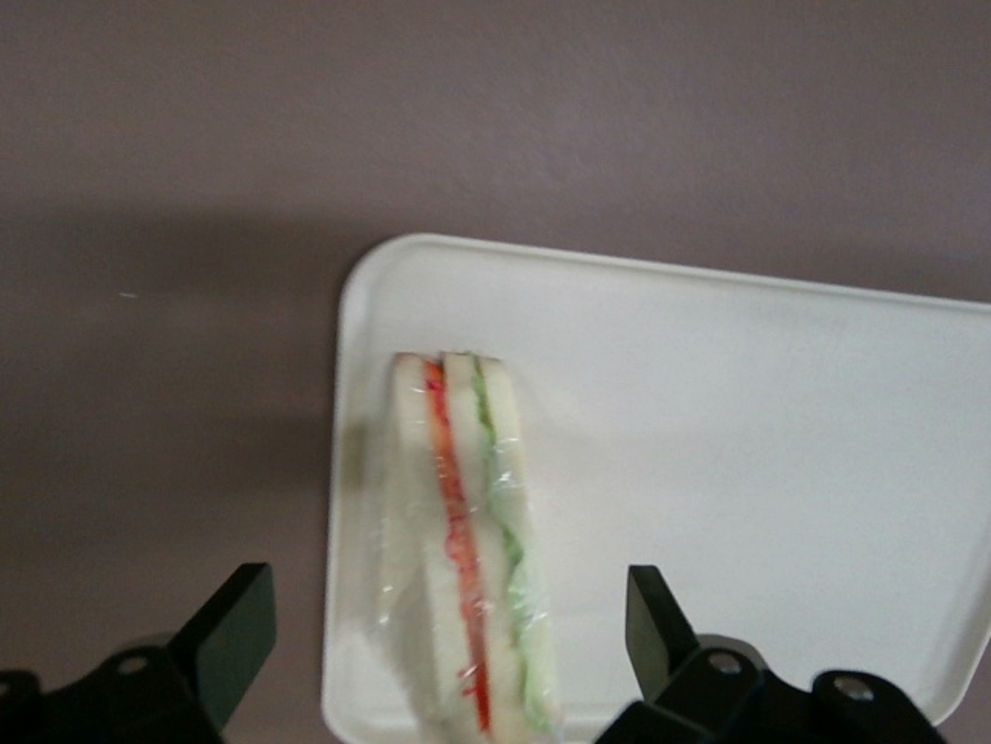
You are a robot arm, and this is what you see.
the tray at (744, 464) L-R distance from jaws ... Right: 13.6 centimetres.
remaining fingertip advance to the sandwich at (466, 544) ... 5.8 centimetres.
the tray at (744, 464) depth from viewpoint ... 30.3 centimetres.
